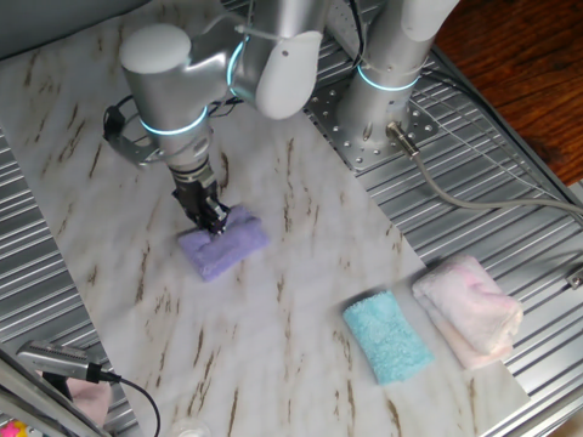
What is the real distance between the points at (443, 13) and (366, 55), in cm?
16.6
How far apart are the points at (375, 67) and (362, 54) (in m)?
0.045
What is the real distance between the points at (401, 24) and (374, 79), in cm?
14.5
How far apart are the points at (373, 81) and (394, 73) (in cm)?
4.9
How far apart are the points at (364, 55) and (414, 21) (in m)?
0.152
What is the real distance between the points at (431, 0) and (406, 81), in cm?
20.4
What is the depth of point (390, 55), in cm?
100.9
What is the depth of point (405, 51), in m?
0.993
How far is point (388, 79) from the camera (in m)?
1.060
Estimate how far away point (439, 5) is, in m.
0.902
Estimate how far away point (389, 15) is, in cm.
95.6
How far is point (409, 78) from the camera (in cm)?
106.2
